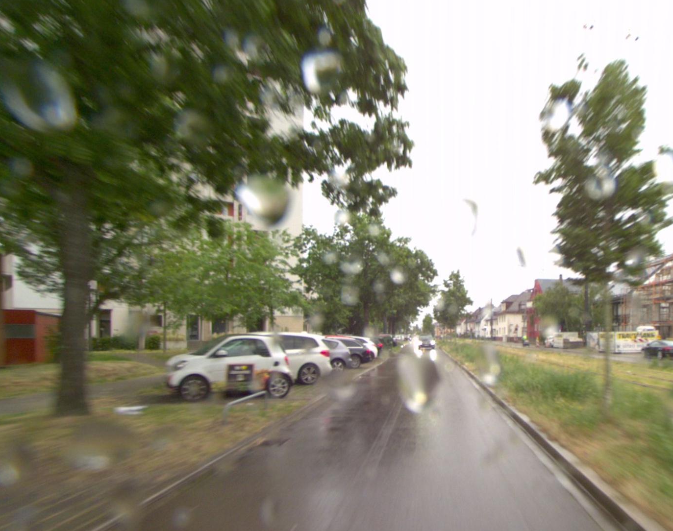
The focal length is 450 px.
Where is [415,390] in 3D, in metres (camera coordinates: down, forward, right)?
(3.69, 12.79, 2.41)

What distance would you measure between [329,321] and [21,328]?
31.6 meters

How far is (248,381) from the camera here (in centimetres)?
1079

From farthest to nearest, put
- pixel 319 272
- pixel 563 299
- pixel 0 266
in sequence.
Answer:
pixel 563 299 → pixel 319 272 → pixel 0 266

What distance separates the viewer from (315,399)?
11631 millimetres

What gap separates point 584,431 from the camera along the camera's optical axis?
523cm

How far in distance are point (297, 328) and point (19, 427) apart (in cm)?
4003

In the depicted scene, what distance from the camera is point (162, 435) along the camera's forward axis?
699 centimetres

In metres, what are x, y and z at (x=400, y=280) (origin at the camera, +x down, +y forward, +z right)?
(1.02, 30.35, 4.62)

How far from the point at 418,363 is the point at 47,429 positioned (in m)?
19.0

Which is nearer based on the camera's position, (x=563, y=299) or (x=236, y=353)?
(x=236, y=353)

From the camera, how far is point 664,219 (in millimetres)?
6146

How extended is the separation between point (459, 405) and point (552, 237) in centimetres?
529

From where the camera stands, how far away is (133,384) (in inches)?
567

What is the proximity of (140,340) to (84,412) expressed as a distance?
34388 mm

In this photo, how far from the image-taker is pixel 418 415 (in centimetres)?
898

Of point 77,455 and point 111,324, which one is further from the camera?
point 111,324

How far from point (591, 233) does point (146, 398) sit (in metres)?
10.7

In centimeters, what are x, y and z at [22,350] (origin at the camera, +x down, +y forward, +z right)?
(351, 2000, -1172)

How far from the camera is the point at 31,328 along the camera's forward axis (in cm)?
2449

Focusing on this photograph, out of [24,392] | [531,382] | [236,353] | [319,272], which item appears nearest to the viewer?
[531,382]

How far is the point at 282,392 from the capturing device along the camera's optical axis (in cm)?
1143
